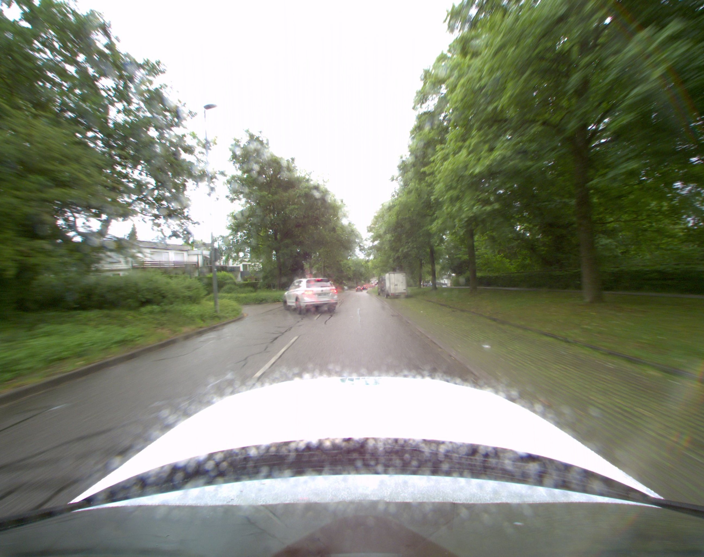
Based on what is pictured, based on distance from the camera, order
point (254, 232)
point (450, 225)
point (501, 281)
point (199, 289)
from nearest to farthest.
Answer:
point (450, 225), point (199, 289), point (501, 281), point (254, 232)

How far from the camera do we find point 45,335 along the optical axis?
561 cm

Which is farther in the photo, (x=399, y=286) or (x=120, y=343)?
(x=399, y=286)

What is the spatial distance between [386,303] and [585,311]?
1029 cm

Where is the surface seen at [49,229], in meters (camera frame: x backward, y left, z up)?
(-7.04, 8.24, 1.25)

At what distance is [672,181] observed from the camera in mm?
8906

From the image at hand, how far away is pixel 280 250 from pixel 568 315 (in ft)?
75.5

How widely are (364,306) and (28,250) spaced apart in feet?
40.6

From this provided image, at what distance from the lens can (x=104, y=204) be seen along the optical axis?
6952mm

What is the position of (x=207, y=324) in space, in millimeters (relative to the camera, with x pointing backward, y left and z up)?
(-9421, 5341, -1689)

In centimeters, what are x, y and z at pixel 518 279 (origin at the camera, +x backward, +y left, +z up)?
(-1772, -1090, -18)

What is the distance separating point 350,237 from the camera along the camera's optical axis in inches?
1174

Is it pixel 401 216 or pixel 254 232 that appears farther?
pixel 254 232

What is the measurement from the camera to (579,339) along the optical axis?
527 centimetres

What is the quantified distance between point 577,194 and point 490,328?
4.79 m

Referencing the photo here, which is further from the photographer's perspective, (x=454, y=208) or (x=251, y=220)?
(x=251, y=220)

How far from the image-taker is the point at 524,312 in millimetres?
8355

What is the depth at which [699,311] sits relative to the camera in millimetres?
5839

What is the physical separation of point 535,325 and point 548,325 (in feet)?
1.00

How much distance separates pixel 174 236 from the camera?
13.1 metres

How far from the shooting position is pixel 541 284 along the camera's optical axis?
16.1 m

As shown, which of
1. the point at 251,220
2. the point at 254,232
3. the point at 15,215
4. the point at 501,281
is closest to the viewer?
the point at 15,215

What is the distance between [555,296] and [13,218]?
16.2 metres
